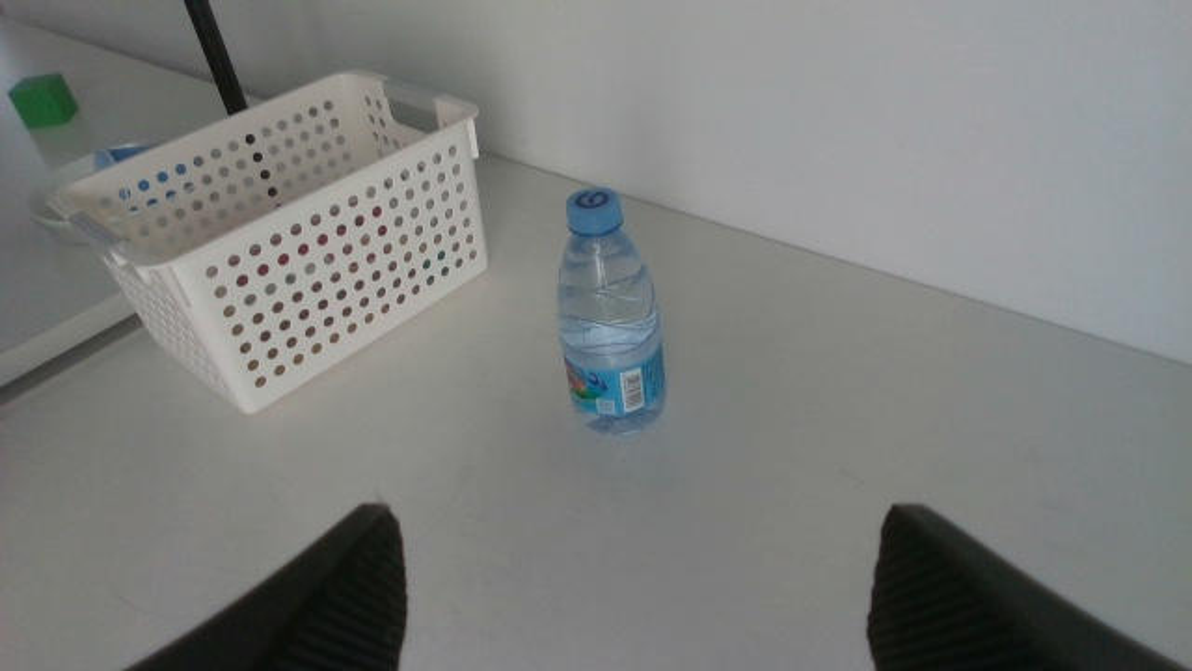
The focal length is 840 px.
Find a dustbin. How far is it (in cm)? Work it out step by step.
Pixel: (282, 232)
Edges: (128, 299), (476, 182)
Span in pixels = √((476 - 128)² + (299 - 182)²) = 367 px
Actual span ≈ 26.2 cm
Distance from the camera = focal length · actual span / span in pixels = 840 · 26.2 / 367 = 60.0 cm
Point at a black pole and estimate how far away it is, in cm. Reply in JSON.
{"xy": [215, 58], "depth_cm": 76.9}
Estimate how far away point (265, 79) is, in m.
1.09
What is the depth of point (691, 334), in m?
0.65
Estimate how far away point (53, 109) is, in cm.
103.7
